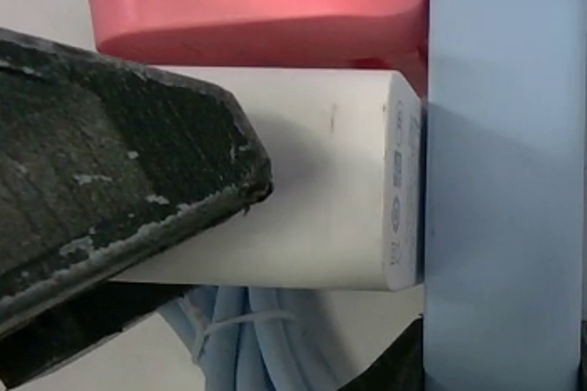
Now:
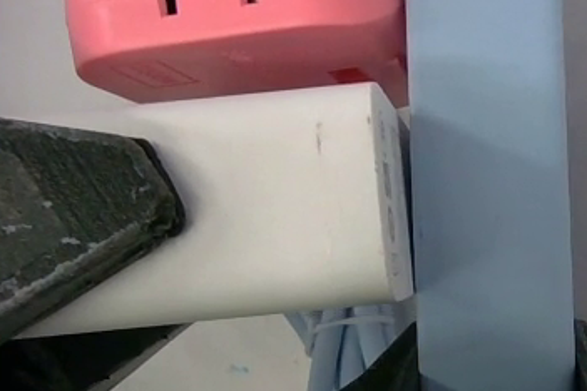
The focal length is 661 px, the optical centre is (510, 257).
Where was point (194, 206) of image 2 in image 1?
moved
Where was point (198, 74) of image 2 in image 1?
moved
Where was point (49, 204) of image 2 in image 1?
moved
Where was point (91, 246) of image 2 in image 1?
moved
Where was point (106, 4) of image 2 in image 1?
moved
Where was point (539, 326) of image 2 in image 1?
moved
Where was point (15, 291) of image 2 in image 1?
moved
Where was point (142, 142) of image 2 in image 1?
moved
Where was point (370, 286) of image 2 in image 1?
moved
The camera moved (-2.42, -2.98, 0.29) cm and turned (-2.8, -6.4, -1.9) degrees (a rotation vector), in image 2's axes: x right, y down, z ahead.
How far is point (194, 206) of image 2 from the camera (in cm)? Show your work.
Same point in image 1: it moved, so can't triangulate
Estimated depth: about 8.9 cm
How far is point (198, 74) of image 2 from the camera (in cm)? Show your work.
Same point in image 1: it moved, so can't triangulate
Estimated depth: about 11.1 cm
